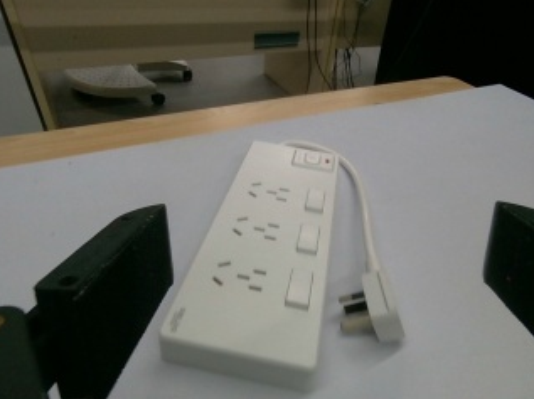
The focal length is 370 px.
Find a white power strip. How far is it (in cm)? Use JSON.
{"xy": [245, 317], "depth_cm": 20.4}
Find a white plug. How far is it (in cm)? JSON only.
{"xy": [371, 305], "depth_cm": 21.2}
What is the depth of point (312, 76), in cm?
184.7
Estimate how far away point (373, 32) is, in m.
1.761
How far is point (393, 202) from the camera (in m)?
0.343
